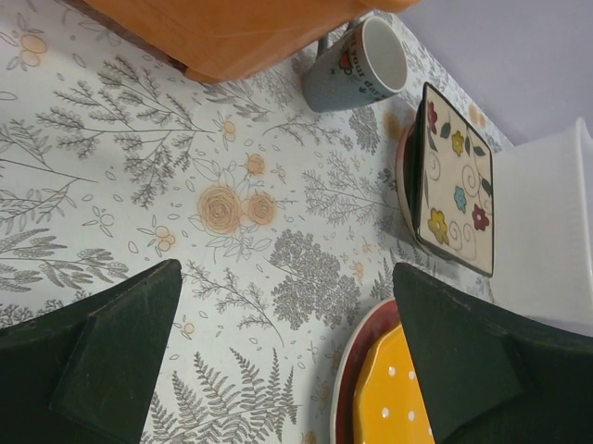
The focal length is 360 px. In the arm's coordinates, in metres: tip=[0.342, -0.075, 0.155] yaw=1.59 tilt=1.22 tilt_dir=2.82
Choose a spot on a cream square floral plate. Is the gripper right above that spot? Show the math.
Cream square floral plate: pixel (451, 203)
Going straight down, the gripper lands at: (151, 281)
Gap right in the picture ≈ 0.367 m
Gap up in the picture ≈ 0.116 m
Picture right, in the arm's axes = (cos(yaw), sin(yaw)) = (cos(1.59), sin(1.59)) = (-0.019, 1.000)
Picture up, in the arm's axes = (-sin(yaw), cos(yaw)) = (-1.000, -0.019)
Move = gap right * picture right + gap up * picture up = 0.367 * (-0.019, 1.000) + 0.116 * (-1.000, -0.019) = (-0.123, 0.365) m
Target = tip + move = (0.342, -0.075) + (-0.123, 0.365) = (0.219, 0.290) m
Distance to move = sqrt((-0.123)^2 + 0.365^2) = 0.385 m
Lined up (within 0.02 m)? 0.385 >= 0.02, so no
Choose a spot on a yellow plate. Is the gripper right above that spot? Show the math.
Yellow plate: pixel (390, 412)
Going straight down, the gripper lands at: (151, 281)
Gap right in the picture ≈ 0.210 m
Gap up in the picture ≈ -0.111 m
Picture right, in the arm's axes = (cos(yaw), sin(yaw)) = (cos(1.59), sin(1.59)) = (-0.019, 1.000)
Picture up, in the arm's axes = (-sin(yaw), cos(yaw)) = (-1.000, -0.019)
Move = gap right * picture right + gap up * picture up = 0.210 * (-0.019, 1.000) + (-0.111) * (-1.000, -0.019) = (0.107, 0.212) m
Target = tip + move = (0.342, -0.075) + (0.107, 0.212) = (0.449, 0.137) m
Distance to move = sqrt(0.107^2 + 0.212^2) = 0.237 m
Lined up (within 0.02 m)? 0.237 >= 0.02, so no
